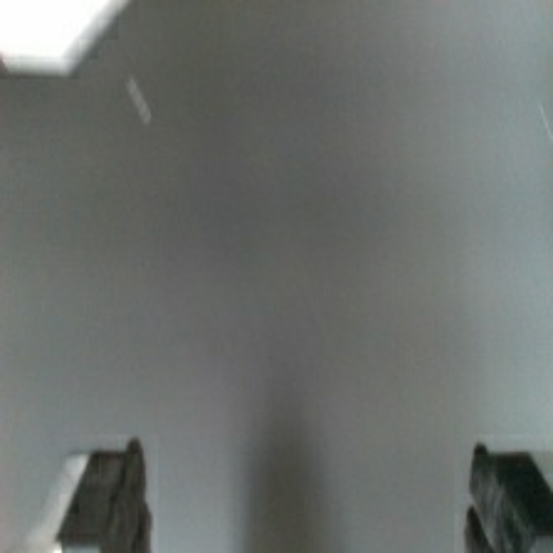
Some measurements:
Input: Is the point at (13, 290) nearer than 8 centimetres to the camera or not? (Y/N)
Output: N.
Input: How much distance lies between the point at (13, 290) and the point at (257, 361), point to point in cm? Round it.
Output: 8 centimetres.
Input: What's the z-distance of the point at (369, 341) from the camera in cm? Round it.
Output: 14 centimetres.
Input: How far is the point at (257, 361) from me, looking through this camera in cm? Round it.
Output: 14 centimetres.
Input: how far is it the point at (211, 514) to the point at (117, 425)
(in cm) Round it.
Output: 4 centimetres.
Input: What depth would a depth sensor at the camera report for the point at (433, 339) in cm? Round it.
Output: 14 centimetres.
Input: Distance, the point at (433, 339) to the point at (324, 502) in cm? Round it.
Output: 5 centimetres.
